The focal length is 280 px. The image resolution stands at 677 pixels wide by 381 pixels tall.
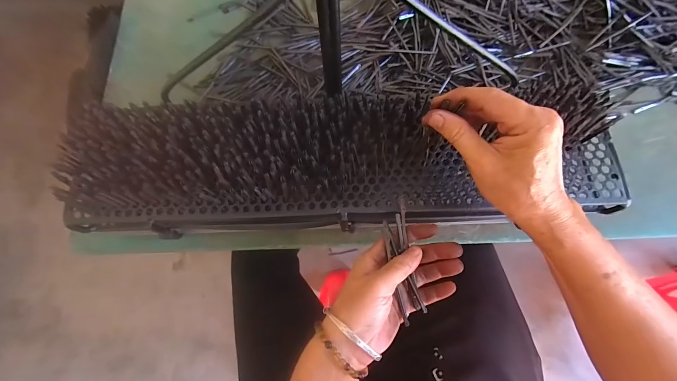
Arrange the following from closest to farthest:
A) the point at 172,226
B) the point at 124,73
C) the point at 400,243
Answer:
the point at 400,243, the point at 172,226, the point at 124,73

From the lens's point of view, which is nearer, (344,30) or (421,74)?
(421,74)

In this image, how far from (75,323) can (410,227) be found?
4.138 feet

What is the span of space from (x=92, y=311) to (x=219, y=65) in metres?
1.086

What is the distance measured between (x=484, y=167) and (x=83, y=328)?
53.95 inches

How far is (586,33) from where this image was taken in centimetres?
44.5

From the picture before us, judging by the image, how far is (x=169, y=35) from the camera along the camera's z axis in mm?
488

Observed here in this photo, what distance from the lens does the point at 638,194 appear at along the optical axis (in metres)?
0.393

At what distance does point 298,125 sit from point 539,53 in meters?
0.397

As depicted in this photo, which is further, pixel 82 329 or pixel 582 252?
pixel 82 329

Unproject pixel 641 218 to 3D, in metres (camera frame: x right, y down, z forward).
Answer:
(0.414, 0.038, 0.389)

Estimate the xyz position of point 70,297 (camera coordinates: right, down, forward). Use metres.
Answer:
(-0.900, 0.358, 0.956)

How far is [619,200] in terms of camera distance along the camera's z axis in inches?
11.54

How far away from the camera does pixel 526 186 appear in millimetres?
207

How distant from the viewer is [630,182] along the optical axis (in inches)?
15.67

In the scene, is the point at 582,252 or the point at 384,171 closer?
the point at 582,252

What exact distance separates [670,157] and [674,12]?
224 millimetres

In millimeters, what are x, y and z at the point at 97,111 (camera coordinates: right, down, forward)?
(-265, -86, 313)

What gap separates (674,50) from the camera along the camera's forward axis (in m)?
0.418

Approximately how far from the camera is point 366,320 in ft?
0.771

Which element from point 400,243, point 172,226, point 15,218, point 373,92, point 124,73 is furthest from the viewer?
point 15,218

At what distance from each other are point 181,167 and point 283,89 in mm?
208

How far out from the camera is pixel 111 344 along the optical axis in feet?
2.804
